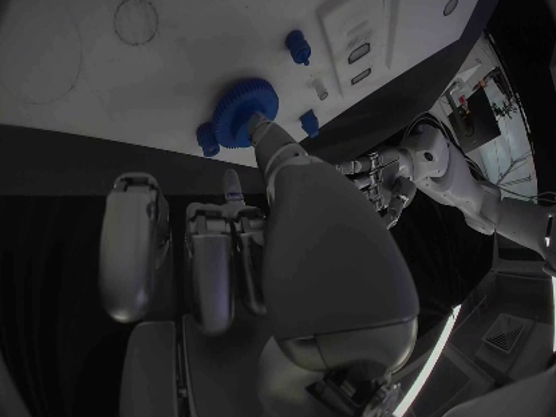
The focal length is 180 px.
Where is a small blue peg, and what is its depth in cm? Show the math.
Pixel: (300, 46)
Endpoints: (290, 31), (307, 65)
Apparent span = √((307 - 290)² + (65 - 31)²) = 38 px
Real span ≈ 2.3 cm
Distance = focal length × real span / apparent span = 180 × 2.3 / 38 = 10.9 cm
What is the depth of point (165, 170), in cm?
19.5
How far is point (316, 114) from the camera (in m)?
0.232
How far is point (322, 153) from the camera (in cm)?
41.1
